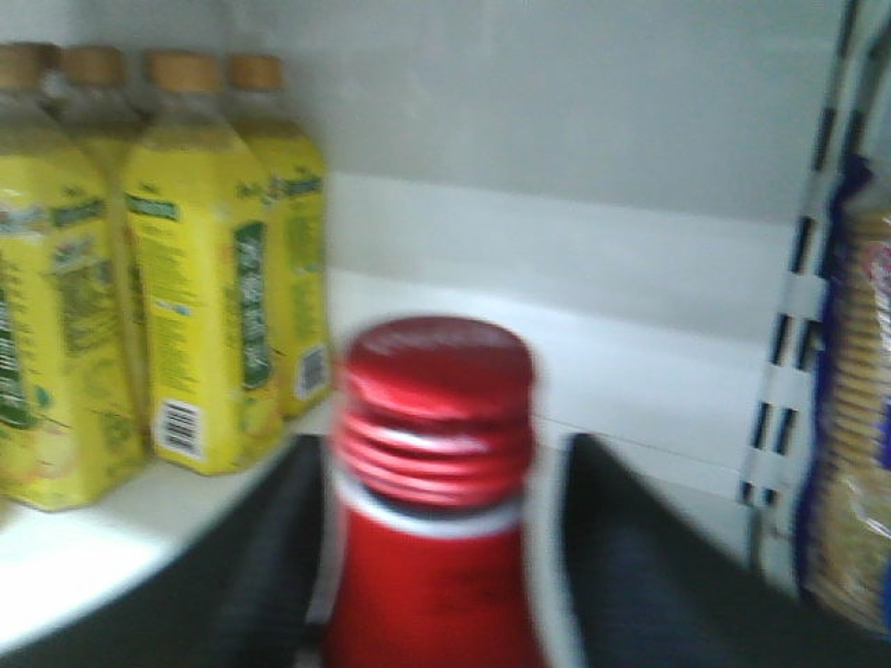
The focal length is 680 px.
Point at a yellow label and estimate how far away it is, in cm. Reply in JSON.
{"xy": [196, 208], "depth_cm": 33.3}
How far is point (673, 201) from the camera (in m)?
0.367
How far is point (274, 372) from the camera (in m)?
0.411
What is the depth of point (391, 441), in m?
0.085
